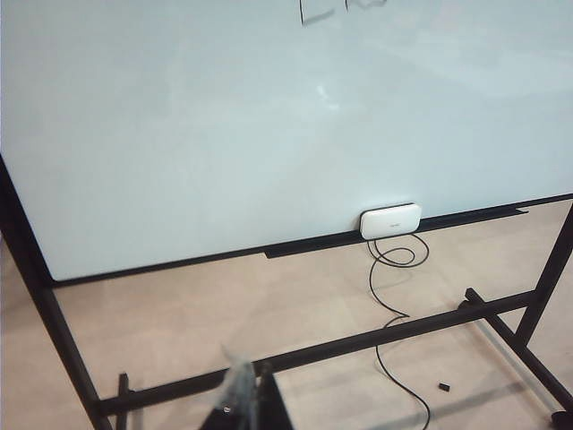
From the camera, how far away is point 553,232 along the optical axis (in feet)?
6.545

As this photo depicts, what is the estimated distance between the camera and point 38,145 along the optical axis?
0.593m

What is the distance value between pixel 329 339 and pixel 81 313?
37.43 inches

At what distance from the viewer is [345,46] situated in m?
0.638

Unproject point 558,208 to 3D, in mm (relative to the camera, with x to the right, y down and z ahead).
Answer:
(1412, -42, 2184)

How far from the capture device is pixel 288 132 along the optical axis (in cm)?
68.8

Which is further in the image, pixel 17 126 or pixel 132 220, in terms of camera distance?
pixel 132 220

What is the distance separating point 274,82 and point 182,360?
1.082m

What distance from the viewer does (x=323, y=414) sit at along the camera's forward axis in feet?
4.014

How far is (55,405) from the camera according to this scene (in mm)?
1259

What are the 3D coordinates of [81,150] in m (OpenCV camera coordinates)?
(-0.320, -0.098, 0.614)

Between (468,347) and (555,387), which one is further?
(468,347)

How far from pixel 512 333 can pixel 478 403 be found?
25.8cm

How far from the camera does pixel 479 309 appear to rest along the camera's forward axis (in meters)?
1.126

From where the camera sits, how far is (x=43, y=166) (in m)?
0.610

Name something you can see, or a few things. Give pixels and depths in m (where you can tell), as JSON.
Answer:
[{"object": "black cable", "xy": [385, 305]}, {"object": "whiteboard", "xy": [225, 134], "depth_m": 0.661}, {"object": "black stand bars", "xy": [358, 340], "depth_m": 1.047}]

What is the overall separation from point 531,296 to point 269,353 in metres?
0.839
